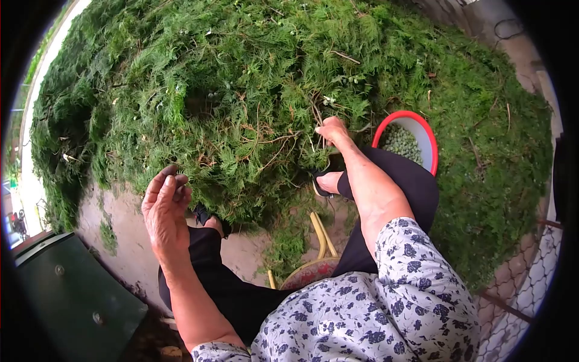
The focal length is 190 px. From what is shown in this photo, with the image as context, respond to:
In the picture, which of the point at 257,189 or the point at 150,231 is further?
the point at 257,189

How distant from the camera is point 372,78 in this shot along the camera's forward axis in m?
0.602

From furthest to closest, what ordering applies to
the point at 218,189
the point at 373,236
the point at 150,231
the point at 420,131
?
the point at 420,131 > the point at 218,189 > the point at 373,236 > the point at 150,231

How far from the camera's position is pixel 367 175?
323 mm

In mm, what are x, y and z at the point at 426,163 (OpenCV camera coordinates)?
(646, -76, 667)

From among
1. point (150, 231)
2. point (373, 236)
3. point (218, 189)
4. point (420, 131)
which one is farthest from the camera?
point (420, 131)

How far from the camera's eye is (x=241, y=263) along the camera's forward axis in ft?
2.404

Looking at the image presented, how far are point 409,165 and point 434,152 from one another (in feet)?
1.715

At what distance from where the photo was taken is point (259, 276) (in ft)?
2.449

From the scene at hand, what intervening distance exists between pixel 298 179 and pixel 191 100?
17.44 inches

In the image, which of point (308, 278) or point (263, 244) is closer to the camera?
point (308, 278)

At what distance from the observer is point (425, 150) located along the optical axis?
2.141ft

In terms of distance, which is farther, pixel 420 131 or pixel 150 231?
pixel 420 131

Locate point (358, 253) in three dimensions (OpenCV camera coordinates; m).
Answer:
(0.162, 0.162, 0.364)

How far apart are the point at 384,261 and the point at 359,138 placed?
451 millimetres

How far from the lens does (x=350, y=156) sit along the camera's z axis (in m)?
0.373

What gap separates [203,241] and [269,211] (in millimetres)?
314

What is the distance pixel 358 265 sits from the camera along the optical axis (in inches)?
13.99

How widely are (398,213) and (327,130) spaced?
0.874 ft

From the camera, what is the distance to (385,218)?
0.254 m

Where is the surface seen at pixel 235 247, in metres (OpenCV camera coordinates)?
(-0.210, 0.282, 0.720)

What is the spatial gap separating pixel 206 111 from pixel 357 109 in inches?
17.21

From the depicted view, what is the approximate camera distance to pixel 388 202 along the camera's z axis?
27.3cm
